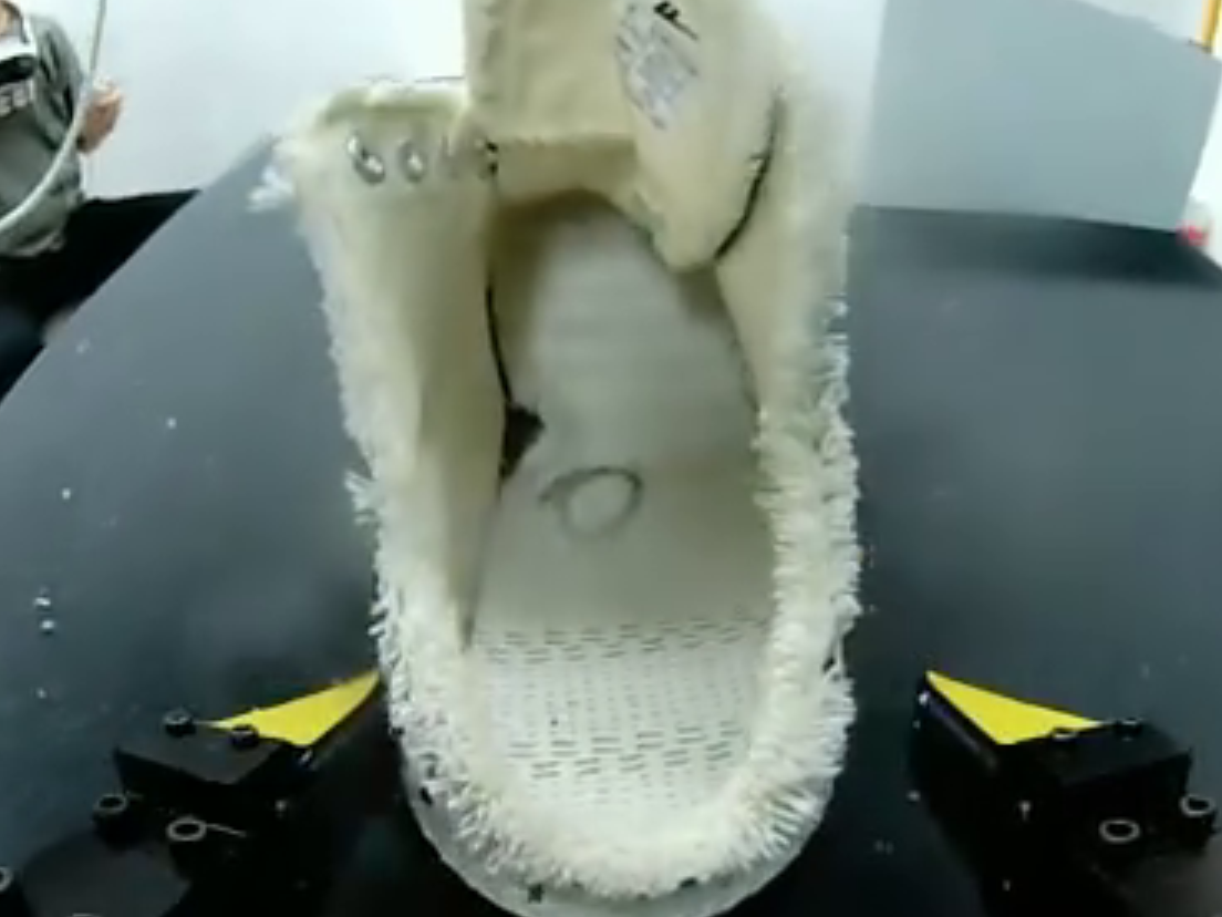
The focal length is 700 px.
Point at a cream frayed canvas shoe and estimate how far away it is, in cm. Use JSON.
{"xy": [615, 171], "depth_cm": 18.3}
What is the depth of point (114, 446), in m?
0.18
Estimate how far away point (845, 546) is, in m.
0.10
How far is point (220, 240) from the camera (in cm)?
30.1
